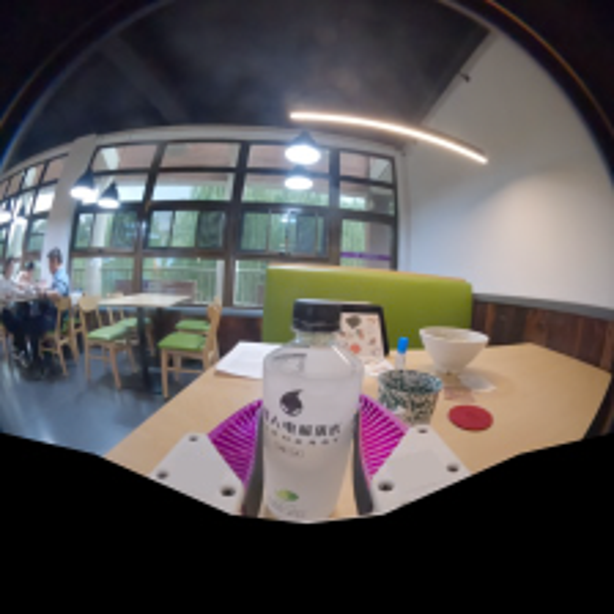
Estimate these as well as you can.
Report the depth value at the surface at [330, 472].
Around 0.11 m

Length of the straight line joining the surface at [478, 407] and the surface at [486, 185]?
Around 1.86 m

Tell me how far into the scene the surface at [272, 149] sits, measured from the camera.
Around 2.86 m

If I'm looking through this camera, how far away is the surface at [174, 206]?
Around 2.68 m

